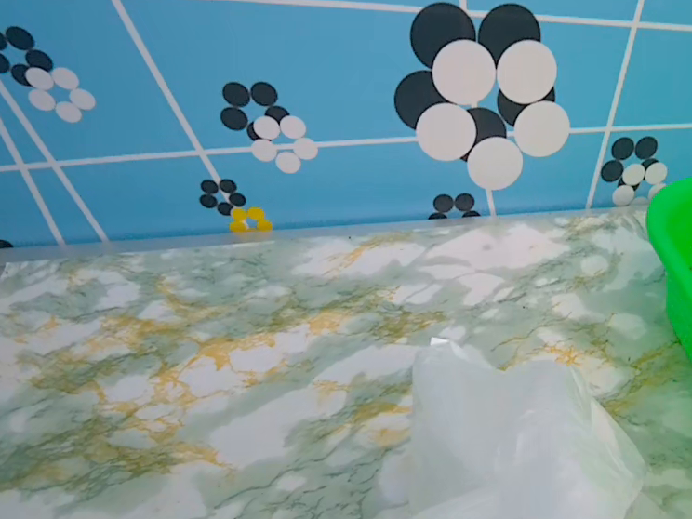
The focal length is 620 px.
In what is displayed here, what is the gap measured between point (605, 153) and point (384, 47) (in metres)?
0.233

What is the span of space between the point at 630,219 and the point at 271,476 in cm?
39.9

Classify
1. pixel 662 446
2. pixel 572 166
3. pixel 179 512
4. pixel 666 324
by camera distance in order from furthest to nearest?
pixel 572 166 → pixel 666 324 → pixel 179 512 → pixel 662 446

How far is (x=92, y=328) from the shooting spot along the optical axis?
22.79 inches

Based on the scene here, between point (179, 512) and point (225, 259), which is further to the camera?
point (225, 259)

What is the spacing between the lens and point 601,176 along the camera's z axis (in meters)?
0.616

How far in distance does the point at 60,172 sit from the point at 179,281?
13.0 centimetres

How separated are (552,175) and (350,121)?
0.201m

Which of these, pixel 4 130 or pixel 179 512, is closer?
pixel 179 512

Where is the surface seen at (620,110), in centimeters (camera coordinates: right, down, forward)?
(26.4, -14.0, 57.3)

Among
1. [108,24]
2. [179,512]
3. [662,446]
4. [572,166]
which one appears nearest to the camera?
[662,446]

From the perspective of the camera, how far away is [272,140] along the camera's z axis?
0.615m

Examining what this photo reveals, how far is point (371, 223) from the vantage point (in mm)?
662

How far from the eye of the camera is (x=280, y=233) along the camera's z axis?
2.125 feet

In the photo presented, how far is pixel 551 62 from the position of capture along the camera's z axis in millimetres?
552

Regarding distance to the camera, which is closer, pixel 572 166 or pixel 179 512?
pixel 179 512

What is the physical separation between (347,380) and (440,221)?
8.66 inches

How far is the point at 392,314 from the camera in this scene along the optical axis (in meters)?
0.541

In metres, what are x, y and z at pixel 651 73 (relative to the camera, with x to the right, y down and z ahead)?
(0.284, -0.169, 0.548)

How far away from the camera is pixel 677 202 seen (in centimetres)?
45.3

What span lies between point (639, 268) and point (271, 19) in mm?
365

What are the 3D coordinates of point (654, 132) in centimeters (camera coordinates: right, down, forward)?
(30.6, -12.4, 58.1)

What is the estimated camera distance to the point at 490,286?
21.61 inches
